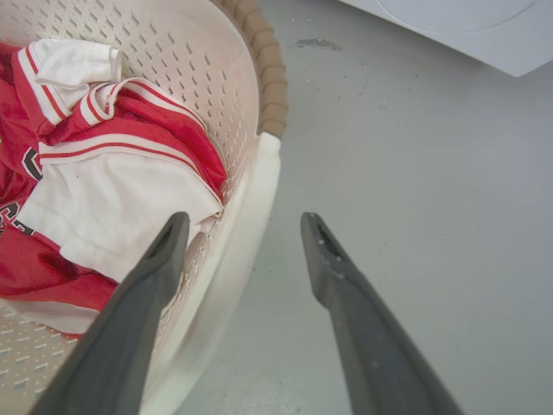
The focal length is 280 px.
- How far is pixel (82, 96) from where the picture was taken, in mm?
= 199
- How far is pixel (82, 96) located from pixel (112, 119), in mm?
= 29
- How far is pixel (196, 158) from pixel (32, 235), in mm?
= 139
